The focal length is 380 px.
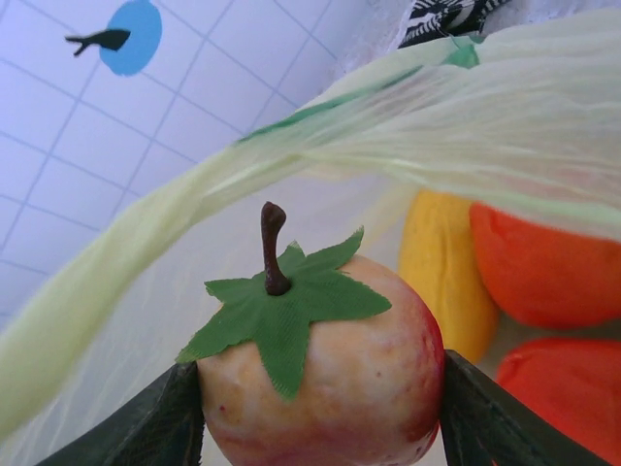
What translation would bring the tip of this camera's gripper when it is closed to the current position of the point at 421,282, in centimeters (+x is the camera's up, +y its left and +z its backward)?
(1.1, -5.1, -9.1)

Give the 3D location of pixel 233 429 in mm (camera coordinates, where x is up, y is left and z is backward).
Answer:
(-41, 17, -78)

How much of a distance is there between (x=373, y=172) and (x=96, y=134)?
0.322m

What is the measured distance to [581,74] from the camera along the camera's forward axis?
225mm

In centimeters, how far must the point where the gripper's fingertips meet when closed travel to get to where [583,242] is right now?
10.9

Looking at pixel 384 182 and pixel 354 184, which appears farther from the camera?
pixel 354 184

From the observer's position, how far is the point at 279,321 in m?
0.084

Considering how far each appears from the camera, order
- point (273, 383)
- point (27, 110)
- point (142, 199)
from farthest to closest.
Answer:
point (142, 199) → point (27, 110) → point (273, 383)

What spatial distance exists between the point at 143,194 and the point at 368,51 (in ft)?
1.060

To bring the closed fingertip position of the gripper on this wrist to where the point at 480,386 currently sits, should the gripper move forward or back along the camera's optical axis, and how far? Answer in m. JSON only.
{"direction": "back", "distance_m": 0.024}

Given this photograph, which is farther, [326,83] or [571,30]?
[326,83]

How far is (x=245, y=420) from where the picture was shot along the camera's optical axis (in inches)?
3.02

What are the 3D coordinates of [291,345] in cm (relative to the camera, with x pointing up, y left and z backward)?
(-2.3, 0.5, -8.0)

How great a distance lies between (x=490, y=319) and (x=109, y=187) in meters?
0.449

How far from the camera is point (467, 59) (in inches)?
11.40

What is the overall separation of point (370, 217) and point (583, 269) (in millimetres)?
188

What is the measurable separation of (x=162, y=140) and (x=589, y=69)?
16.81 inches

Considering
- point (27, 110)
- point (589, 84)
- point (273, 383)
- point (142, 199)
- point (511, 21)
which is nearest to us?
point (273, 383)

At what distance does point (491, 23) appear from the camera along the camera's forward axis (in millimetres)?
301

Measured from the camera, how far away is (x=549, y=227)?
146 mm

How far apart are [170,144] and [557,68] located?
16.05 inches

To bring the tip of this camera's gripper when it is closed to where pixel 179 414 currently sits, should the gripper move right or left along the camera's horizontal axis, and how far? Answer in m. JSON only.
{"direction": "left", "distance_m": 0.029}

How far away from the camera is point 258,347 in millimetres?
81

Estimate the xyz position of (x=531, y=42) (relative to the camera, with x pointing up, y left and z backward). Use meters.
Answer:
(0.133, -0.151, -0.262)

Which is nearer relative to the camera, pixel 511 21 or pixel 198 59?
pixel 511 21

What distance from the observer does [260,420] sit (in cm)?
7.6

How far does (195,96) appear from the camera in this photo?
462mm
